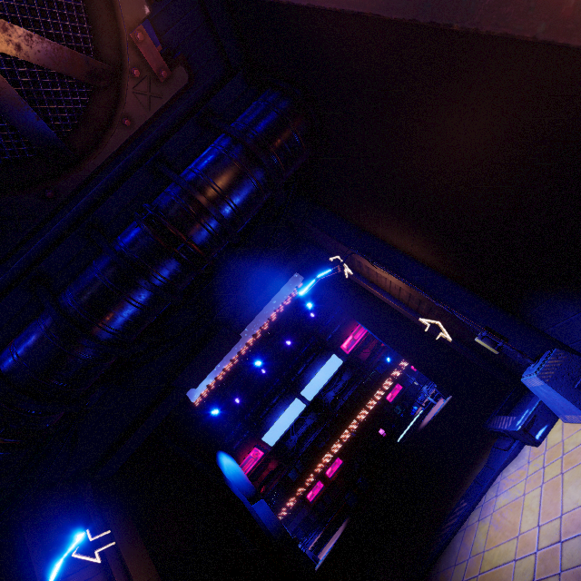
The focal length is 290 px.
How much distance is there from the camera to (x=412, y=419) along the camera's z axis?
32.2 m

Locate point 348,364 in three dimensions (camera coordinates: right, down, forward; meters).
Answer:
(5.26, 6.76, 26.53)

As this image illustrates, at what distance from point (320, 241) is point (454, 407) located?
1311cm

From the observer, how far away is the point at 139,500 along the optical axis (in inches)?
524

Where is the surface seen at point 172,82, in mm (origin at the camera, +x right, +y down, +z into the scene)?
(-2015, -3544, 4941)

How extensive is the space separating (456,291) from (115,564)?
1369 cm

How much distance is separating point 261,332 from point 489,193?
135 feet

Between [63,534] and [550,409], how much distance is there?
14344 millimetres

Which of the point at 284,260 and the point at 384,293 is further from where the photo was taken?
the point at 284,260

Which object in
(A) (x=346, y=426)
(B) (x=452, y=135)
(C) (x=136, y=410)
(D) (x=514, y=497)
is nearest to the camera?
(B) (x=452, y=135)

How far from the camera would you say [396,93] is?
4613 mm

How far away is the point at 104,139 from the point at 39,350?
13.4 feet

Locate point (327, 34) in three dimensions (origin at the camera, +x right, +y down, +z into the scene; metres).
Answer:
(0.59, -4.10, 4.66)

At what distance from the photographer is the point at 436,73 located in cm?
394

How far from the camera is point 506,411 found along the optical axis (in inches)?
318

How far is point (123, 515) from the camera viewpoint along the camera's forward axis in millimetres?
11102

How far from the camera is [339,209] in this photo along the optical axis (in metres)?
9.22

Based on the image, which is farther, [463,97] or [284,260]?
[284,260]

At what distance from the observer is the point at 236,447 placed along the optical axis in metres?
25.4

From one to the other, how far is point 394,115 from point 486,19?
8.35 ft

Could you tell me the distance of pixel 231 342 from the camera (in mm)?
12578

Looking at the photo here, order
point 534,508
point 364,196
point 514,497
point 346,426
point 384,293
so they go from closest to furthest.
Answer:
point 534,508
point 514,497
point 364,196
point 384,293
point 346,426

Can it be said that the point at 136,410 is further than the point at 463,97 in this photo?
Yes
